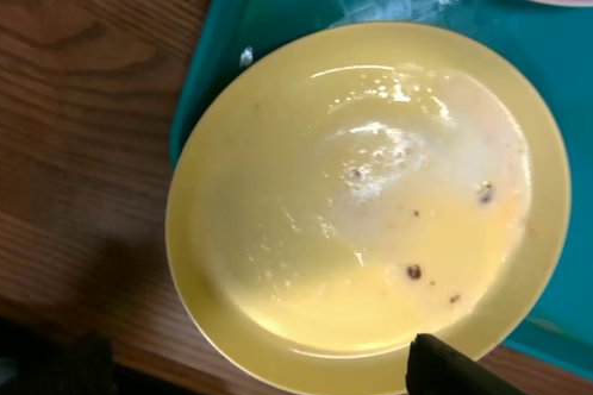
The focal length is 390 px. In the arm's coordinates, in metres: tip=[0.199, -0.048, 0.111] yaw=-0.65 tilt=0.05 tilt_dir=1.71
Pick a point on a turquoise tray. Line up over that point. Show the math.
Turquoise tray: at (572, 48)
Where the gripper would land: (266, 195)
Error right in the picture: about 0.134 m
Error up in the picture: about 0.070 m
Picture right, in the arm's axes = (cos(yaw), sin(yaw)) = (cos(-0.65), sin(-0.65)) = (0.796, -0.605)
Picture up, in the arm's axes = (-sin(yaw), cos(yaw)) = (0.605, 0.796)
Move = error right * picture right + error up * picture up = 0.134 * (0.796, -0.605) + 0.070 * (0.605, 0.796) = (0.149, -0.025) m
Goal = tip + move = (0.199, -0.048) + (0.149, -0.025) = (0.348, -0.073) m
Distance to move = sqrt(0.149^2 + (-0.025)^2) = 0.151 m
Lined up before moving (within 0.02 m)? 0.151 >= 0.02, so no
